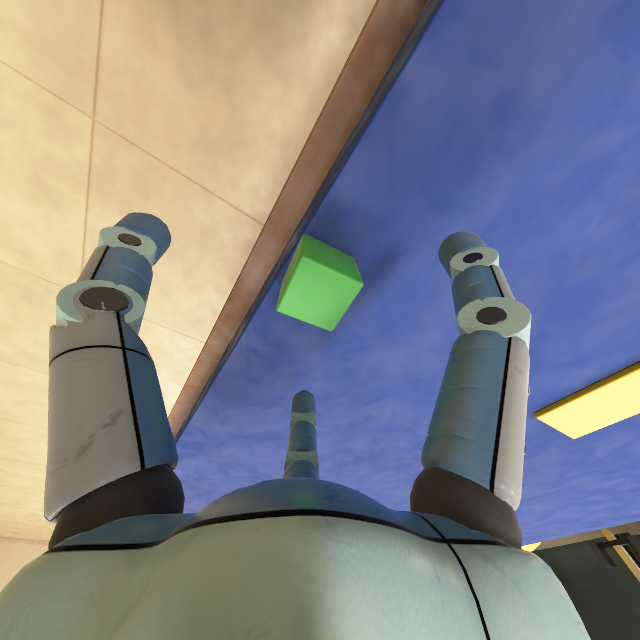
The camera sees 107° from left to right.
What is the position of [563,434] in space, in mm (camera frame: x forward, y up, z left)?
(325, -159, -339)

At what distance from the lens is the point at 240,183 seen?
792 mm

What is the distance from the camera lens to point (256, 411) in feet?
0.899

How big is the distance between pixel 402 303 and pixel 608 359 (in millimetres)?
234

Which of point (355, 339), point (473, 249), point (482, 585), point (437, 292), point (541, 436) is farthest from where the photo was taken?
point (541, 436)

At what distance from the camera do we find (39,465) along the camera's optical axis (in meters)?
1.983

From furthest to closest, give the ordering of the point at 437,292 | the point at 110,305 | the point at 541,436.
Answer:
1. the point at 541,436
2. the point at 437,292
3. the point at 110,305

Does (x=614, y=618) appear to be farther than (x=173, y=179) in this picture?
Yes

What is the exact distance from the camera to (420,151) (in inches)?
5.10

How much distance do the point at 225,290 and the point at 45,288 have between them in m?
0.765

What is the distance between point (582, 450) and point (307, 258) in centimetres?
52.3

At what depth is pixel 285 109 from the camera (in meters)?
0.684

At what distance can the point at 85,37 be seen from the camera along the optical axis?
1.947 feet

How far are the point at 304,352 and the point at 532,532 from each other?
944mm

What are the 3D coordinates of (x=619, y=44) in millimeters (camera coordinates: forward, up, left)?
(107, 127, -138)

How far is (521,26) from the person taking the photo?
0.103 metres

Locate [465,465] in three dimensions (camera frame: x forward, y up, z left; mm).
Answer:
(46, -29, -29)

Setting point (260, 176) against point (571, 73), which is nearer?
point (571, 73)

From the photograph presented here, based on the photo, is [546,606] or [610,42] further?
[610,42]

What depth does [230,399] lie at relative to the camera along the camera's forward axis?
0.259 m

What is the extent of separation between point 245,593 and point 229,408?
0.279 meters

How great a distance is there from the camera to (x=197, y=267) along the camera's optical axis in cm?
96.6

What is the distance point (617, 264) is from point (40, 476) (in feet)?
12.019
